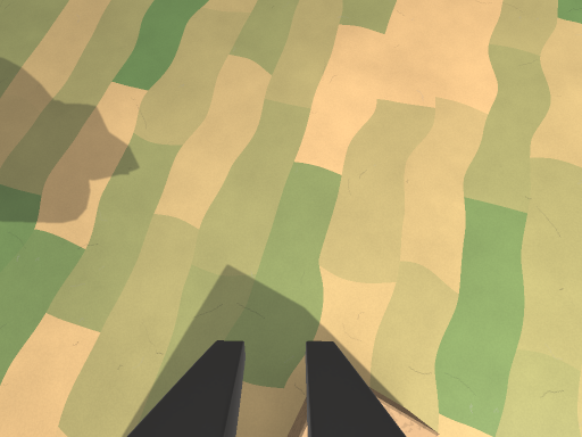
The z-distance from the camera to pixel x=473, y=405 is 0.143 meters.
Of the two, pixel x=318, y=272 and pixel x=318, y=9, the one nearest the camera is pixel x=318, y=272.
The distance of pixel x=122, y=274 from pixel x=83, y=182 is about 0.059 meters.
Of pixel x=32, y=214 and pixel x=242, y=56, the one nearer the lens is pixel x=32, y=214.
The distance separating pixel x=242, y=56 and pixel x=473, y=405 is roughly 0.220 meters.
Pixel x=83, y=182 sits 0.182 meters from the camera.
